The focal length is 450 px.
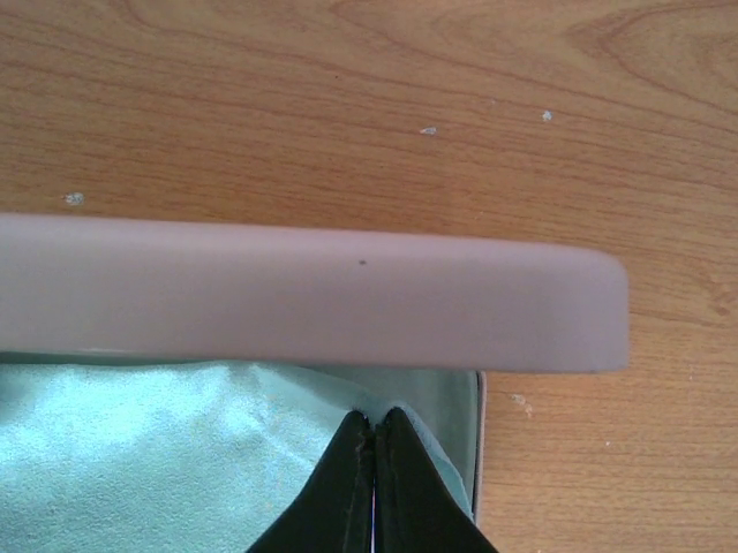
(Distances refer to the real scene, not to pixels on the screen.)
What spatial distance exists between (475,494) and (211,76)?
14.4 centimetres

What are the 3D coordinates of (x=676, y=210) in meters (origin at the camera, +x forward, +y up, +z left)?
(0.136, 0.020, -0.094)

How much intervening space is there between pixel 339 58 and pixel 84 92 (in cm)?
7.2

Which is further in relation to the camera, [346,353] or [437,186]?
[437,186]

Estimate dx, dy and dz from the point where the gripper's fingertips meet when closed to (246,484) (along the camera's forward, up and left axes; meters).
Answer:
(0.029, -0.026, 0.035)

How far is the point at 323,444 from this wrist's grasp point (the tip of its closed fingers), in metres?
0.04

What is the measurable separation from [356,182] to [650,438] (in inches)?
4.69

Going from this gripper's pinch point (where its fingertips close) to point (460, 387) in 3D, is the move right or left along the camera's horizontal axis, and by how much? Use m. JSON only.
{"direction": "right", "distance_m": 0.025}

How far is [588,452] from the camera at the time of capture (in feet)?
0.45

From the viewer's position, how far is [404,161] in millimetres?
131

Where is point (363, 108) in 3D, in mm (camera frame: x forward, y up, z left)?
(130, 48, 1)

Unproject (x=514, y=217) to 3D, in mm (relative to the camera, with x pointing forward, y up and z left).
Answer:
(133, 17, -43)

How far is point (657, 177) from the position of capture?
0.445 feet

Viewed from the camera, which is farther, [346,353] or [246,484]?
[246,484]

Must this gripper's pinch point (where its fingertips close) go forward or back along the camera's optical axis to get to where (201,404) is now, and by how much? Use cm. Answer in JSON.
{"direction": "forward", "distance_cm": 2.8}

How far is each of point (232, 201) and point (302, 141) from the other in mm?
26

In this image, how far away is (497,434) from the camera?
0.14 metres

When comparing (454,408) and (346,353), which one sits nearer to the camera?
(346,353)

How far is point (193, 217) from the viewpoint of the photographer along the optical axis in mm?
127

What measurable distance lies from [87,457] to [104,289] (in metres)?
0.10

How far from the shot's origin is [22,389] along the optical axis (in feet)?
0.40

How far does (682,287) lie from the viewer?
137 mm

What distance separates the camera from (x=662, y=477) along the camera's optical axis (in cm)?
13.8

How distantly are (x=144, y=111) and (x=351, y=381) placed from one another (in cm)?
9.6

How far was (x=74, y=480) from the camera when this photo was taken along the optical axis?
0.399ft
